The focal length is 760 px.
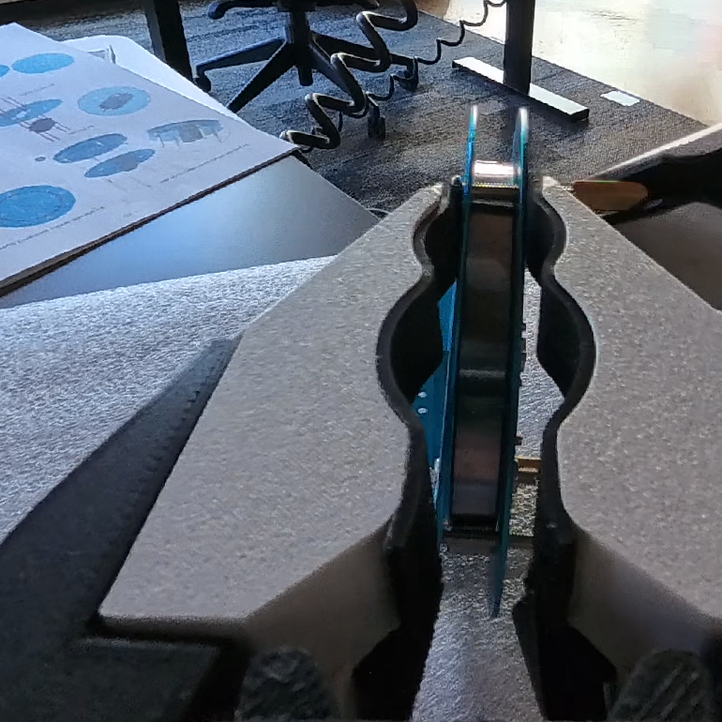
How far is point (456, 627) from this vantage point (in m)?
0.202

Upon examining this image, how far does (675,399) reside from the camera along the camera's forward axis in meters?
0.082

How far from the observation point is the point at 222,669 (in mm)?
69

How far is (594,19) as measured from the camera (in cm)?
281.6

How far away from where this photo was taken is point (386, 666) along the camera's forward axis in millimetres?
195

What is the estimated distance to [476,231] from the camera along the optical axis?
5.26 inches

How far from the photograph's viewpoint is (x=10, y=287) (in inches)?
13.75

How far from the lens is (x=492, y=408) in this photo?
0.136 meters

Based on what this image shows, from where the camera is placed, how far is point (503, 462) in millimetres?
138

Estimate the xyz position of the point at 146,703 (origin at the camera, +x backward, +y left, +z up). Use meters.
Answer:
(-0.067, 0.015, -0.025)
